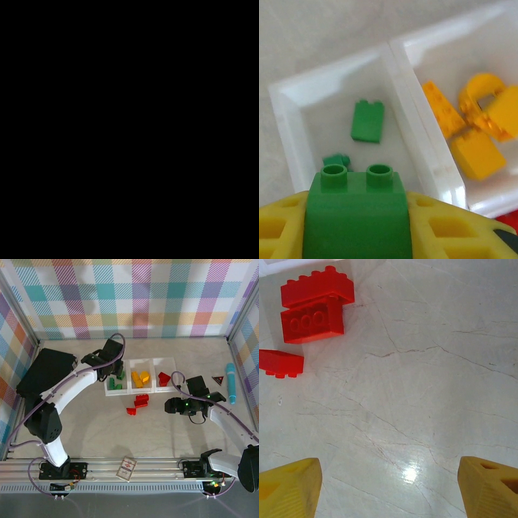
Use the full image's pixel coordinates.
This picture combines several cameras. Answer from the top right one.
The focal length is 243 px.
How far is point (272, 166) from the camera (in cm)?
28.8
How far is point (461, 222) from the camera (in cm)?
6.8
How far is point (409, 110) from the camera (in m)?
0.207
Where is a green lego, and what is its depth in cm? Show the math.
Pixel: (357, 208)
Edge pixels: (306, 208), (407, 208)
Apparent span = 407 - 306 = 101 px
Real span ~ 3.1 cm
Distance from the camera = focal length * real span / apparent span = 243 * 3.1 / 101 = 7.5 cm
